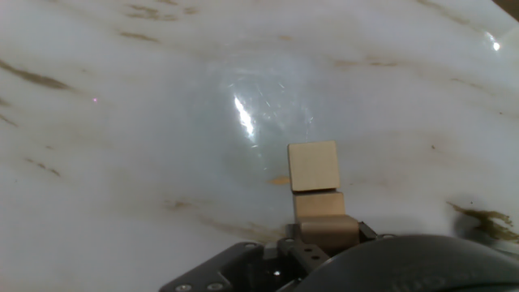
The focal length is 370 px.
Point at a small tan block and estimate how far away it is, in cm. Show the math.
Pixel: (312, 156)
Edge pixels: (289, 168), (338, 164)
Apparent size = √((338 − 289)² + (168 − 164)²) = 49 px
Actual size ≈ 3.0 cm
Depth = focal length × actual size / apparent size = 370 × 3.0 / 49 = 22.7 cm
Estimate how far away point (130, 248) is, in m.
0.26
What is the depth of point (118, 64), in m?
0.27
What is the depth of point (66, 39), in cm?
26.9
